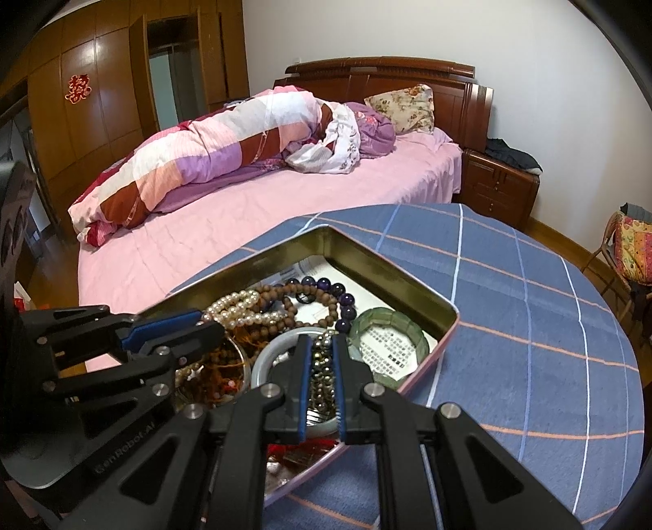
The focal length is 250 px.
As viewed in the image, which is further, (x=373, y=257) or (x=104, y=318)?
(x=373, y=257)

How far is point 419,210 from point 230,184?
722 millimetres

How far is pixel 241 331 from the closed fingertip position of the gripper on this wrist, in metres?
0.063

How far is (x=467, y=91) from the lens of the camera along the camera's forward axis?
103.7cm

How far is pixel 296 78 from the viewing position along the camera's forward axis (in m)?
1.799

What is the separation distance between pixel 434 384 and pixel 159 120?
3.672 metres

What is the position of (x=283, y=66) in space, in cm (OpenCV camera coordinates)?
(-36.0, -223.9, 190.5)

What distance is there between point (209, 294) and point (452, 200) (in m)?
1.654

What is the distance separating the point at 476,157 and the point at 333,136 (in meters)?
0.955

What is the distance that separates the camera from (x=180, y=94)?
7.015 feet

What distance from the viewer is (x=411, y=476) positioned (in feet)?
0.134

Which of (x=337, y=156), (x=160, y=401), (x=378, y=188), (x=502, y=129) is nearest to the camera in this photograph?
(x=160, y=401)

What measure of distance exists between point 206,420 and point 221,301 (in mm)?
115

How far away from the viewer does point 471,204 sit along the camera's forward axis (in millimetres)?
1333

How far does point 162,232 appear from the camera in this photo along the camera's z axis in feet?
2.030

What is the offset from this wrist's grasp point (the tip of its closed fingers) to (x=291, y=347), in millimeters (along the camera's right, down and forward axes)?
(-19, 9, 34)

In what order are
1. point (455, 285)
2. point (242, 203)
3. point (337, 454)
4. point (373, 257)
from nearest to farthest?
point (337, 454) < point (373, 257) < point (455, 285) < point (242, 203)

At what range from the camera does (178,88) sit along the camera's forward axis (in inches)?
81.85

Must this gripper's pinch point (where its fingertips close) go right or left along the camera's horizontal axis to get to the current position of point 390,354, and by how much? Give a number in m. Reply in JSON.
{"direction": "right", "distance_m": 0.053}

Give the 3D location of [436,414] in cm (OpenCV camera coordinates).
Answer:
(3.7, 4.3, 6.3)

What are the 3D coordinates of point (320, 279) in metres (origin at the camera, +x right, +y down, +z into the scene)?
(0.003, 0.001, 0.222)

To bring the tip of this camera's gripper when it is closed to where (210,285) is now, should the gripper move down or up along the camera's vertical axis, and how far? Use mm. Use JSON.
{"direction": "up", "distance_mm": 31}

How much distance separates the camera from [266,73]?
2.082 meters

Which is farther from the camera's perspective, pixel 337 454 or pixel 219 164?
pixel 219 164

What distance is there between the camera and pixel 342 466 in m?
0.122

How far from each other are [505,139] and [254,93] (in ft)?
9.010

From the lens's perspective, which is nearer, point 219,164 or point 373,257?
point 373,257
